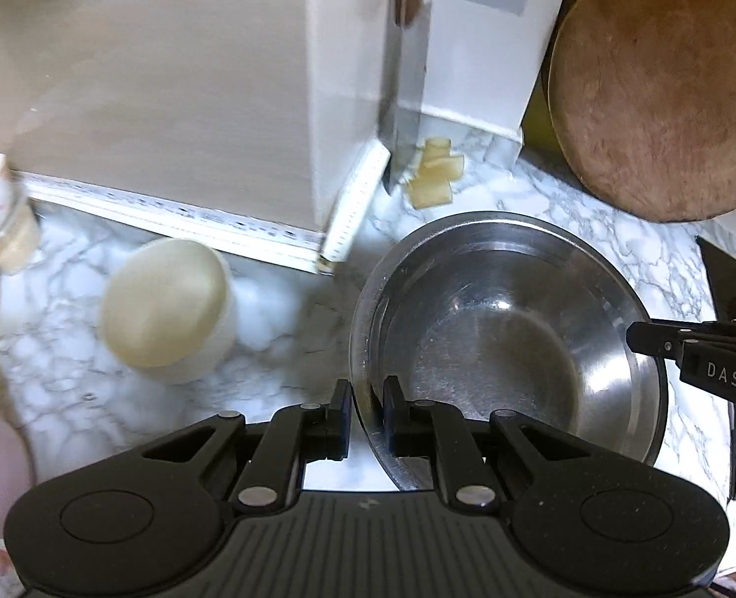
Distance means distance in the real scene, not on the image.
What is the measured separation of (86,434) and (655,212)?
27.26 inches

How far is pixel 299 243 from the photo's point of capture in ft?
0.866

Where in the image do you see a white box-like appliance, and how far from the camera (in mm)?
(480,60), 317 mm

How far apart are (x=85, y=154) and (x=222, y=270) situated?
181 mm

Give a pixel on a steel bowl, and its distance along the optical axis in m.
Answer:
[511,335], 0.210 m

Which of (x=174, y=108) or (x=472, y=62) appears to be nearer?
(x=174, y=108)

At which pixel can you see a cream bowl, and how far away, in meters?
[168,310], 0.294 meters

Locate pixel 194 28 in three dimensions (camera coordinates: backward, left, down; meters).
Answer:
(-0.133, 0.087, -0.135)

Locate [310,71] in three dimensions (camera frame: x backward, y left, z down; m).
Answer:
(-0.149, 0.027, -0.107)

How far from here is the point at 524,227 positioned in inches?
7.74

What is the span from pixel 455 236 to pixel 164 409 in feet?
0.800

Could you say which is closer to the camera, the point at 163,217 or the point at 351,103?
the point at 351,103

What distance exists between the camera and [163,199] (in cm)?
26.7

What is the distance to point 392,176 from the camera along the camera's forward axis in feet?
1.197

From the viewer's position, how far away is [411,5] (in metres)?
0.212

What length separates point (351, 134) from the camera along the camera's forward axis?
25.3cm

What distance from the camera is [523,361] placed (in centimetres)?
20.4

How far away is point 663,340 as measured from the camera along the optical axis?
14.9cm

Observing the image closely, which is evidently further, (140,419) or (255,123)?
(140,419)

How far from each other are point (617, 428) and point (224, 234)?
11.78 inches

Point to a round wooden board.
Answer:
(664, 92)
